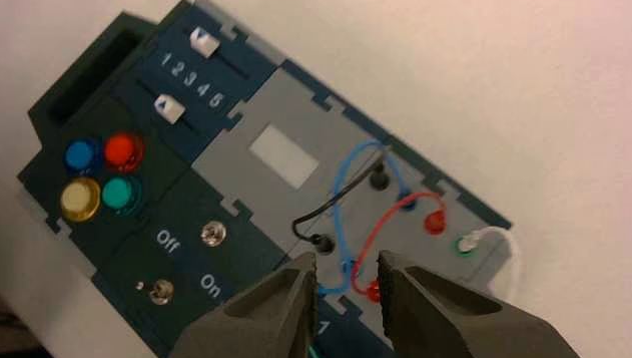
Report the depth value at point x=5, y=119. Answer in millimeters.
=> 469
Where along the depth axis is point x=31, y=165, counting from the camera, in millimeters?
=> 341
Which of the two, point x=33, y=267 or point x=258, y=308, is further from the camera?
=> point x=33, y=267
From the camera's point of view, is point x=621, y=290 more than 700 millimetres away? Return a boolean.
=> False
